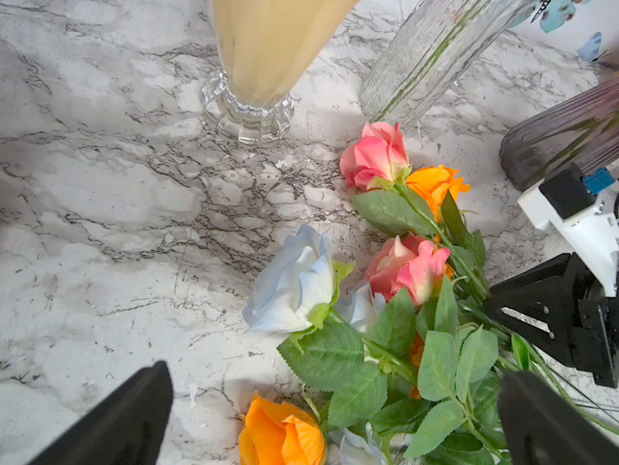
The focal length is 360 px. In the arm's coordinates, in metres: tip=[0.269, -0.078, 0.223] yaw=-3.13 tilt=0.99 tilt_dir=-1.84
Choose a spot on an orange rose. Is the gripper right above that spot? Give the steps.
Orange rose: at (281, 441)
Where the gripper would land: (226, 380)
Gap right in the picture ≈ 0.035 m
Gap up in the picture ≈ -0.032 m
Picture right, in the arm's axes = (cos(yaw), sin(yaw)) = (cos(-3.13), sin(-3.13)) = (-1.000, -0.012)
Picture up, in the arm's axes = (-sin(yaw), cos(yaw)) = (0.012, -1.000)
Move = gap right * picture right + gap up * picture up = 0.035 * (-1.000, -0.012) + (-0.032) * (0.012, -1.000) = (-0.035, 0.032) m
Goal = tip + move = (0.269, -0.078) + (-0.035, 0.032) = (0.234, -0.046) m
Distance to move = sqrt((-0.035)^2 + 0.032^2) = 0.047 m
Lined up (within 0.02 m)? 0.047 >= 0.02, so no
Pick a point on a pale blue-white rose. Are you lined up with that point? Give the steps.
Pale blue-white rose: at (295, 285)
Where the gripper would land: (226, 380)
Gap right in the picture ≈ 0.022 m
Gap up in the picture ≈ 0.048 m
Picture right, in the arm's axes = (cos(yaw), sin(yaw)) = (cos(-3.13), sin(-3.13)) = (-1.000, -0.012)
Picture up, in the arm's axes = (-sin(yaw), cos(yaw)) = (0.012, -1.000)
Move = gap right * picture right + gap up * picture up = 0.022 * (-1.000, -0.012) + 0.048 * (0.012, -1.000) = (-0.021, -0.048) m
Goal = tip + move = (0.269, -0.078) + (-0.021, -0.048) = (0.248, -0.126) m
Distance to move = sqrt((-0.021)^2 + (-0.048)^2) = 0.052 m
Lined up (within 0.02 m)? 0.052 >= 0.02, so no
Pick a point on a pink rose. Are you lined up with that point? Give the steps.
Pink rose: at (373, 161)
Where the gripper would land: (226, 380)
Gap right in the picture ≈ 0.094 m
Gap up in the picture ≈ 0.157 m
Picture right, in the arm's axes = (cos(yaw), sin(yaw)) = (cos(-3.13), sin(-3.13)) = (-1.000, -0.012)
Picture up, in the arm's axes = (-sin(yaw), cos(yaw)) = (0.012, -1.000)
Move = gap right * picture right + gap up * picture up = 0.094 * (-1.000, -0.012) + 0.157 * (0.012, -1.000) = (-0.092, -0.158) m
Goal = tip + move = (0.269, -0.078) + (-0.092, -0.158) = (0.177, -0.236) m
Distance to move = sqrt((-0.092)^2 + (-0.158)^2) = 0.183 m
Lined up (within 0.02 m)? 0.183 >= 0.02, so no
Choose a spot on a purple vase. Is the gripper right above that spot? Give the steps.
Purple vase: at (594, 126)
Where the gripper would land: (226, 380)
Gap right in the picture ≈ 0.334 m
Gap up in the picture ≈ 0.220 m
Picture right, in the arm's axes = (cos(yaw), sin(yaw)) = (cos(-3.13), sin(-3.13)) = (-1.000, -0.012)
Picture up, in the arm's axes = (-sin(yaw), cos(yaw)) = (0.012, -1.000)
Move = gap right * picture right + gap up * picture up = 0.334 * (-1.000, -0.012) + 0.220 * (0.012, -1.000) = (-0.331, -0.224) m
Goal = tip + move = (0.269, -0.078) + (-0.331, -0.224) = (-0.062, -0.302) m
Distance to move = sqrt((-0.331)^2 + (-0.224)^2) = 0.400 m
Lined up (within 0.02 m)? 0.400 >= 0.02, so no
